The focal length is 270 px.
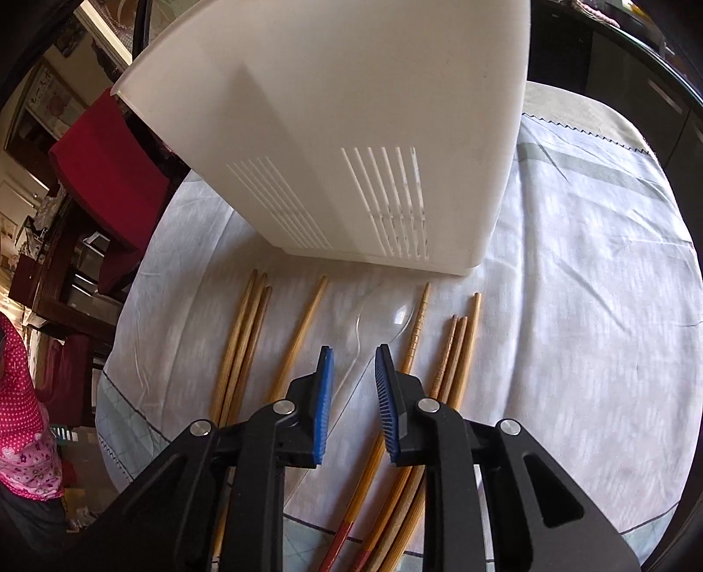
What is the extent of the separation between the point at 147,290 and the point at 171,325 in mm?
84

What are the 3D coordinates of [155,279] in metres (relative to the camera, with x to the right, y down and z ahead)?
(-0.234, -0.013, 0.266)

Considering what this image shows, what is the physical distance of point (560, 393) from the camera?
117mm

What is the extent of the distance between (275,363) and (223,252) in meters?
0.124

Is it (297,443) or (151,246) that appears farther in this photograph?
(151,246)

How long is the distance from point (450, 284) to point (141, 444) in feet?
1.099

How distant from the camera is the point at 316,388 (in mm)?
90

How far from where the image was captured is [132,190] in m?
0.705

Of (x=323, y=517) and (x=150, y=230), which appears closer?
(x=323, y=517)

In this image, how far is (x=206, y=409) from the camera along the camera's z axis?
0.184 meters

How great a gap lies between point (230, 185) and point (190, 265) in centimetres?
16.6

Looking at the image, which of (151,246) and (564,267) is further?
(151,246)

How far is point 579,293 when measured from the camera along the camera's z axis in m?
0.132

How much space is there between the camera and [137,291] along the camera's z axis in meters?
0.273

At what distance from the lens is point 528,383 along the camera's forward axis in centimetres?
12.7

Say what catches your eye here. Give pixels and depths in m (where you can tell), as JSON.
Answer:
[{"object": "counter", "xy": [571, 308], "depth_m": 0.131}, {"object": "basket", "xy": [351, 131]}, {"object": "clear plastic spoon", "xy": [387, 318]}]

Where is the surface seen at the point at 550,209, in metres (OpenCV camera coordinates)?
(0.152, -0.061, 0.157)

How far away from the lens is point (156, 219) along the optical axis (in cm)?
85.3
